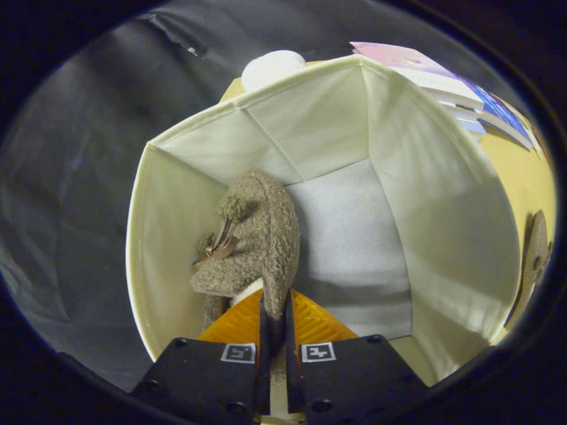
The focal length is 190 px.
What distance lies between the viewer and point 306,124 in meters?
0.149

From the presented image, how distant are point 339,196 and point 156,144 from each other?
0.667ft

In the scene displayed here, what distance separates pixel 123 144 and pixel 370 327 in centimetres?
58.8

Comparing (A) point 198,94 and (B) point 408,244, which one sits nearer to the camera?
(B) point 408,244

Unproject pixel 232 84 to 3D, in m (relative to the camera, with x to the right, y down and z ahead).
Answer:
(-0.140, -0.420, 0.418)

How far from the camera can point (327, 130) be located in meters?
0.161

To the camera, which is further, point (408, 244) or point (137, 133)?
point (137, 133)

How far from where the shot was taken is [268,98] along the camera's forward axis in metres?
0.115

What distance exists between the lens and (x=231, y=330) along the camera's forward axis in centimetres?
8.1

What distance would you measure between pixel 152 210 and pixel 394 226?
0.236 m

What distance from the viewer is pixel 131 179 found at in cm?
33.6

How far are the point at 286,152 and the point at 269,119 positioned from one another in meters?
0.052

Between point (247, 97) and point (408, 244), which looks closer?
point (247, 97)

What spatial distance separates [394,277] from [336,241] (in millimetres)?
84

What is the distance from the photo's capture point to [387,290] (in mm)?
177

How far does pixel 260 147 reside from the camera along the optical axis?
16.9 centimetres

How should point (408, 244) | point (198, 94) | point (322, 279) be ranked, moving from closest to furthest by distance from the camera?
point (408, 244) < point (322, 279) < point (198, 94)

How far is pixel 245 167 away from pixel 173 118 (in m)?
0.441

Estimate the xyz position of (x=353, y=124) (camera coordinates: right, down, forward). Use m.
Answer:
(0.065, -0.095, 0.155)

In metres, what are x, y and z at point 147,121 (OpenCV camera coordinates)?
(-0.340, -0.270, 0.347)

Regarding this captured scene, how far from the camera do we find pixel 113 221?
29.6cm

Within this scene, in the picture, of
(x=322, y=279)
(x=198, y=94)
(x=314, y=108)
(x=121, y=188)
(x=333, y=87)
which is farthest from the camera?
(x=198, y=94)

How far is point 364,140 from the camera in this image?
0.598 ft
